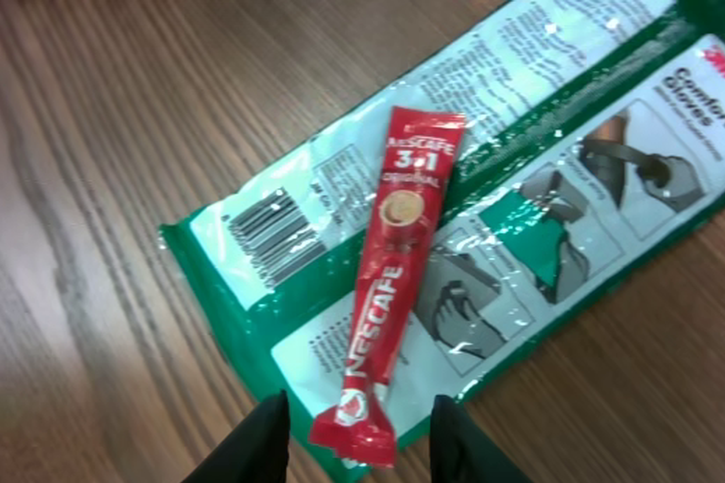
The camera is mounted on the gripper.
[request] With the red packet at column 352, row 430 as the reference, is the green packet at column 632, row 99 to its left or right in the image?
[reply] right
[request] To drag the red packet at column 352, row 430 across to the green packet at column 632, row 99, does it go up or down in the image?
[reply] up
